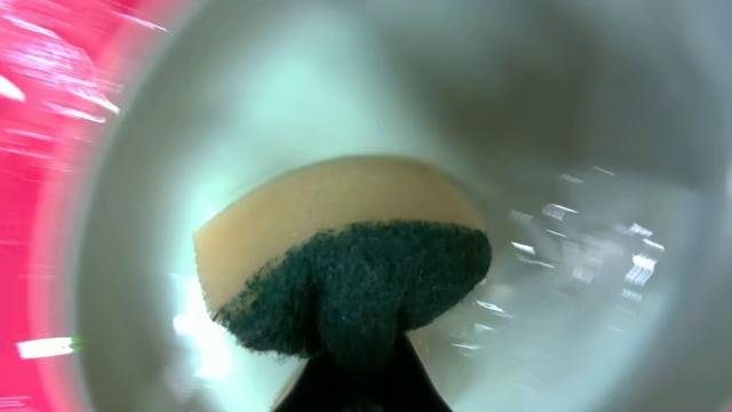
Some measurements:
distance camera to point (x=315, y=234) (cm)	8
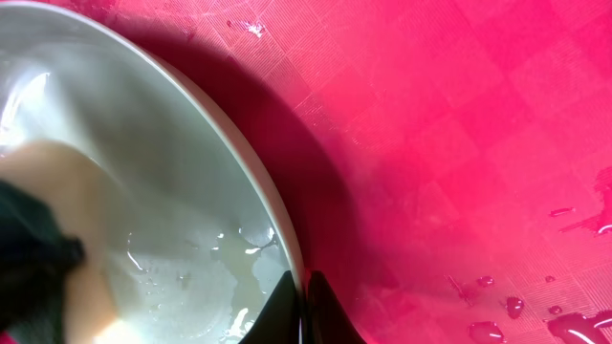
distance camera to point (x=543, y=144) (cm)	7
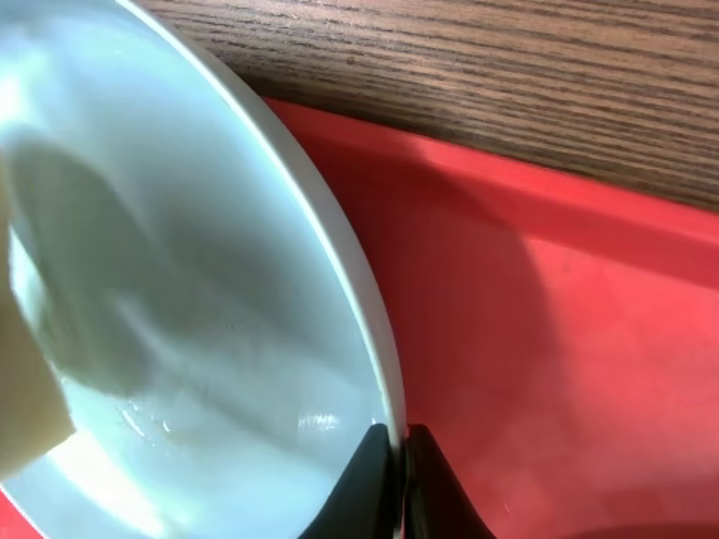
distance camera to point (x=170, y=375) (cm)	13
